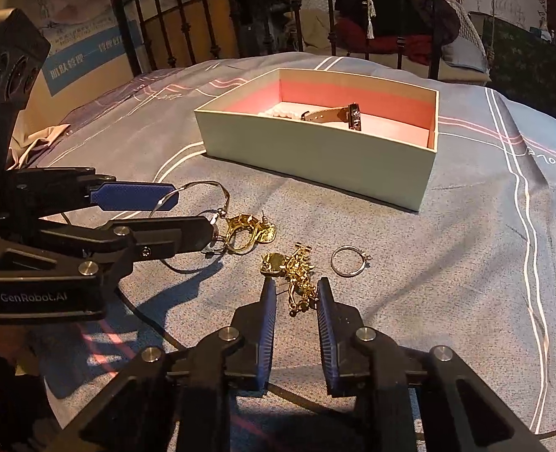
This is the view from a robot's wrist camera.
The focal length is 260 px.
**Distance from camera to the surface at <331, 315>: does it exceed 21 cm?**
no

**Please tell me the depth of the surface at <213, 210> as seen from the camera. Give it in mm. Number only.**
181

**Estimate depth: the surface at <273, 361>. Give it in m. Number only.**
0.105

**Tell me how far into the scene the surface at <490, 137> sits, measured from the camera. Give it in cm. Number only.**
21.4

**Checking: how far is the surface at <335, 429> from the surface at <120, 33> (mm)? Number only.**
1413

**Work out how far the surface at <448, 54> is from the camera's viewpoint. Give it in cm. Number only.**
90.6

